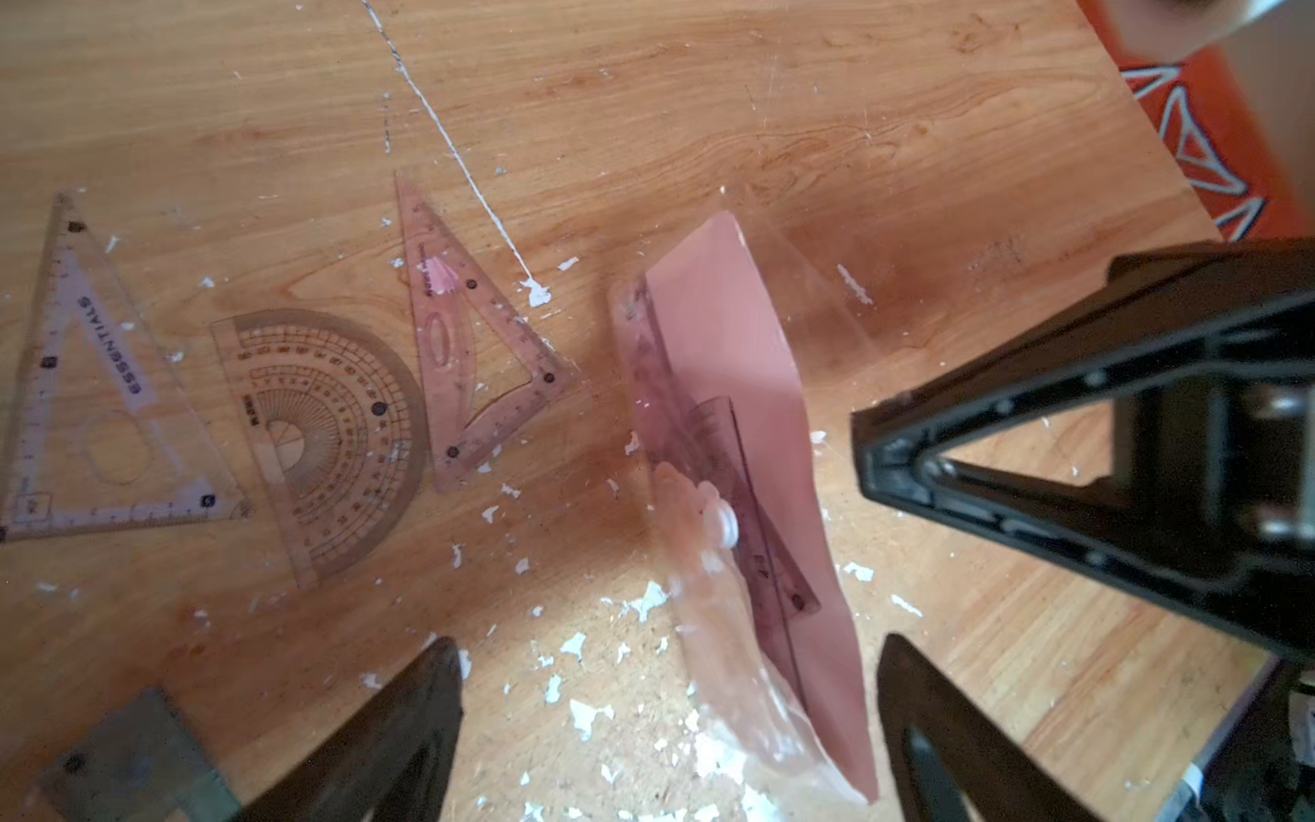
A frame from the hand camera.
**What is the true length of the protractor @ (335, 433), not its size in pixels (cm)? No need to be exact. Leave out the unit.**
9

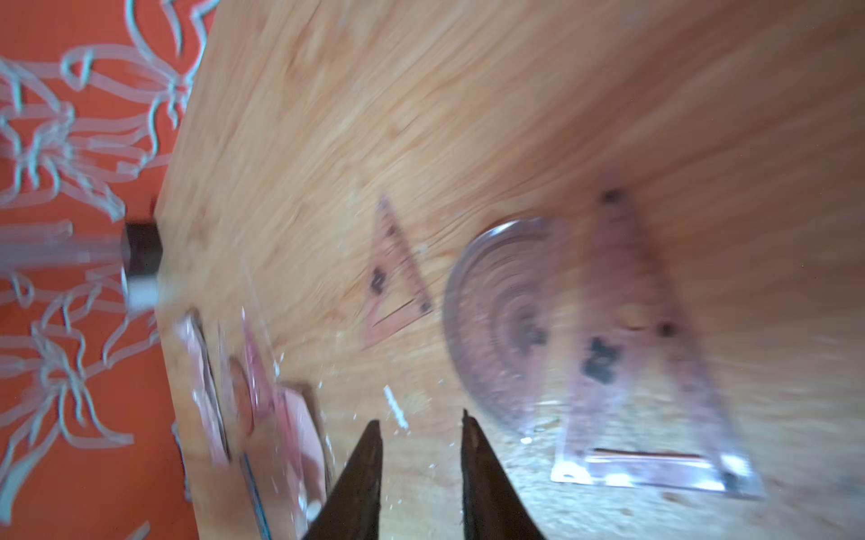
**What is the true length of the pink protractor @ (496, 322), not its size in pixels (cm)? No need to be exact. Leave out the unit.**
9

